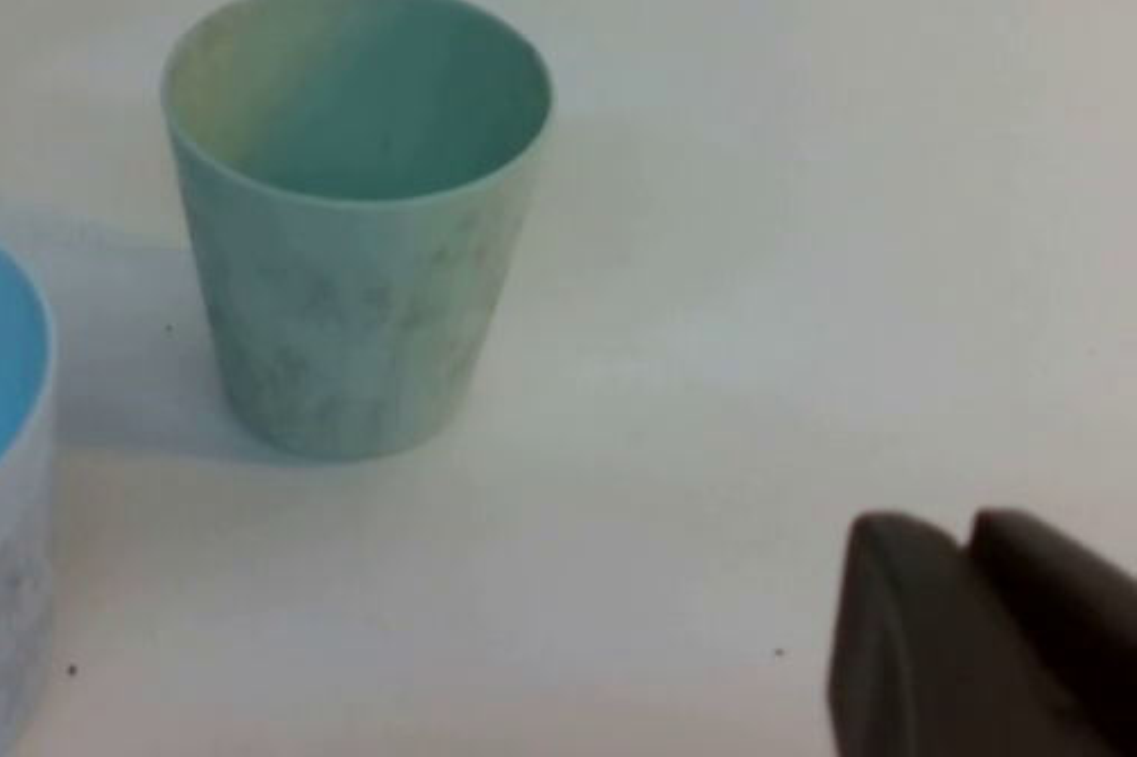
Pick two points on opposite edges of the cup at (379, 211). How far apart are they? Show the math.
Real size ≈ 7.0 cm
Opposite edges: (195, 249), (532, 180)
Size in pixels = √((532 − 195)² + (249 − 180)²) = 344 px
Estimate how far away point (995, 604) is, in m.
0.097
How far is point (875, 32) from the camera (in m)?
0.477
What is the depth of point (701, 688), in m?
0.287
